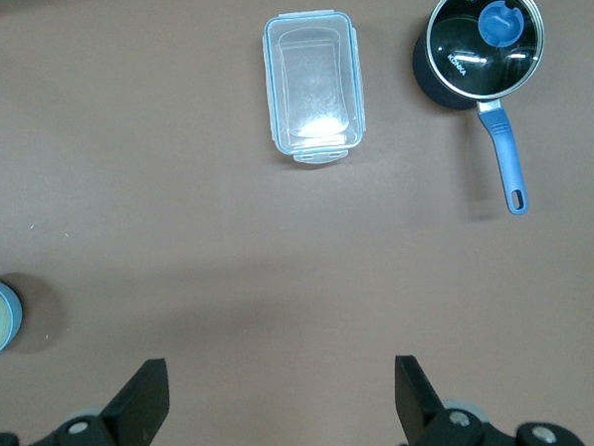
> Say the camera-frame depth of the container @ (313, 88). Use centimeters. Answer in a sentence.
The distance from the camera to the container @ (313, 88) comes out to 58.2 cm.
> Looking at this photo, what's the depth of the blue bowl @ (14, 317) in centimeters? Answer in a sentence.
Seen from the camera, the blue bowl @ (14, 317) lies at a depth of 60.9 cm.
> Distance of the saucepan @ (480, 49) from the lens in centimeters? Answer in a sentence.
The distance from the camera to the saucepan @ (480, 49) is 55.0 cm.
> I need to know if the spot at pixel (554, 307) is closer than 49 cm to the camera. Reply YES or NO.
NO
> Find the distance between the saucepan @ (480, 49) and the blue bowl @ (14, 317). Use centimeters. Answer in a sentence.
The blue bowl @ (14, 317) lies at a distance from the saucepan @ (480, 49) of about 81.6 cm.
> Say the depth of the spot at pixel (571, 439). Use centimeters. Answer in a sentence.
In camera coordinates, the spot at pixel (571, 439) has a depth of 9.2 cm.
